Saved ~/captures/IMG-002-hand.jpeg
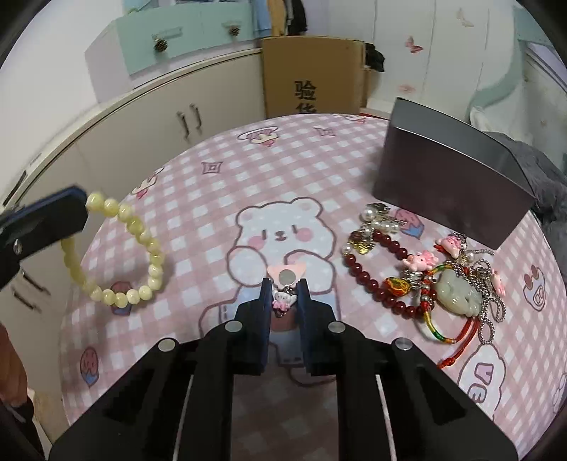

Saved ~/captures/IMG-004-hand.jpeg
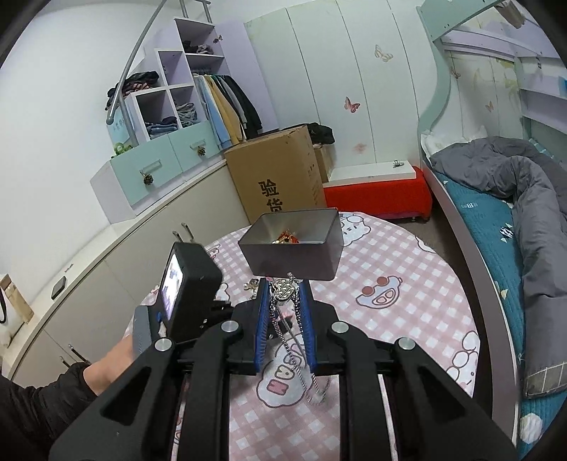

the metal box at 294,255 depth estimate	30.2 cm
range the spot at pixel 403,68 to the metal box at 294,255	167.4 cm
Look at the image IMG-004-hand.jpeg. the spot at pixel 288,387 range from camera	18.6 cm
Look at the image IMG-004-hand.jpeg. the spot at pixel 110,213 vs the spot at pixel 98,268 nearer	the spot at pixel 98,268
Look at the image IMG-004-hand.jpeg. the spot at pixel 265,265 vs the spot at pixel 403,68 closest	the spot at pixel 265,265
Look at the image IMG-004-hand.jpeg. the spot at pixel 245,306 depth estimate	9.4 cm
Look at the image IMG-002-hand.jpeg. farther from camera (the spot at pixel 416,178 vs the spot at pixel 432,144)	the spot at pixel 416,178
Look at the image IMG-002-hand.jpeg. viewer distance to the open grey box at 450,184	12.4 cm
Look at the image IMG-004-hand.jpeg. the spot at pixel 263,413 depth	16.5 cm
